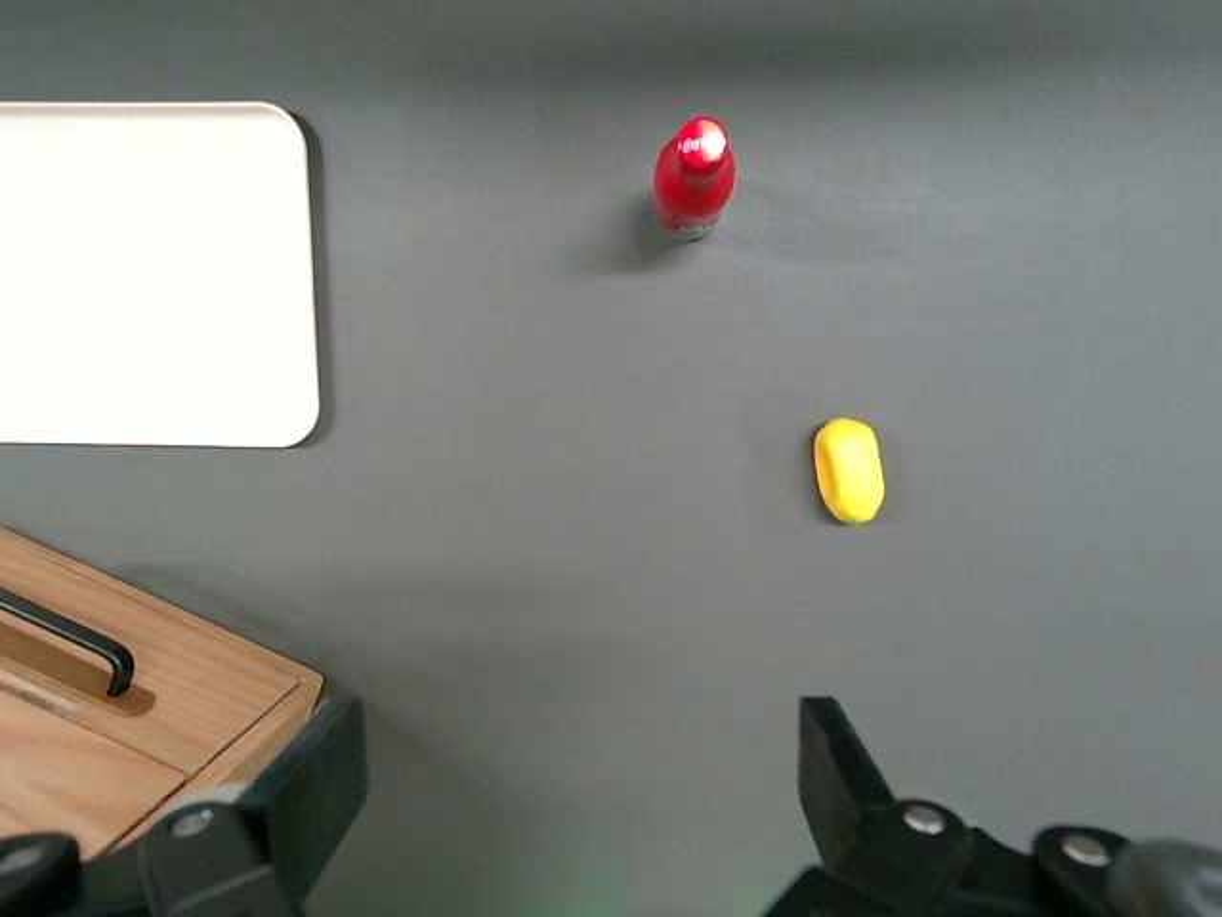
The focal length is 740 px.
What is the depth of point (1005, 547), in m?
0.594
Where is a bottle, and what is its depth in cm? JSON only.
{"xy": [694, 172], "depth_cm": 42.8}
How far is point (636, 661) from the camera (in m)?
0.617
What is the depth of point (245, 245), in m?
0.576
